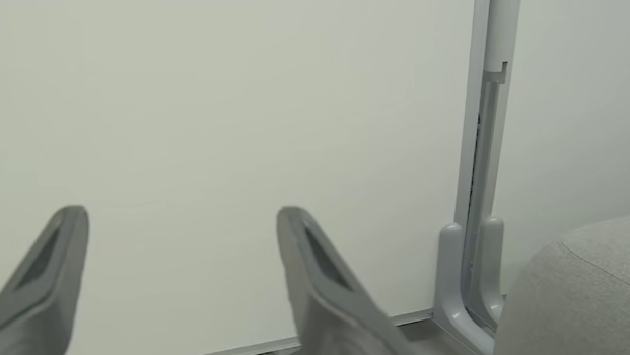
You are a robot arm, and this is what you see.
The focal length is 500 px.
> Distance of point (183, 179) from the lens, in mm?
Around 698 mm.
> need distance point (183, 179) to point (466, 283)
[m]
I get 0.564 m.
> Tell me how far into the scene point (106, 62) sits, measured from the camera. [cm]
It's about 60.9 cm away.
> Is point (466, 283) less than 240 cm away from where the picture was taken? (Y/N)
Y
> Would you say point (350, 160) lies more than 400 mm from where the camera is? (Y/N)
Y
